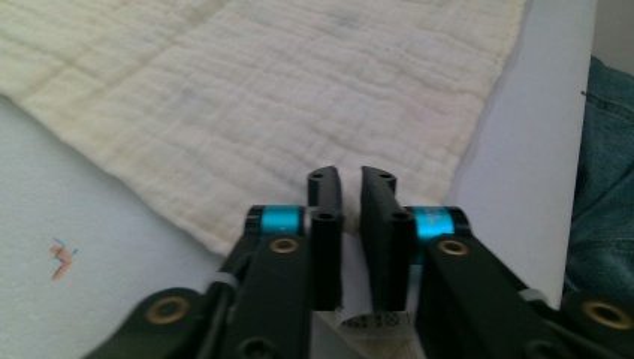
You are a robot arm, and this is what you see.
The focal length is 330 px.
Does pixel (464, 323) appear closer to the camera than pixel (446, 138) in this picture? Yes
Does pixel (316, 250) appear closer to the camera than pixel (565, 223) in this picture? Yes
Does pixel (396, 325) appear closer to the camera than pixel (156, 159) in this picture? Yes
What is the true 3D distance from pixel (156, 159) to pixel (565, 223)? About 15.6 cm
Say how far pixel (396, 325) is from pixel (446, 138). About 8.3 cm
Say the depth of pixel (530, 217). About 12.1 cm
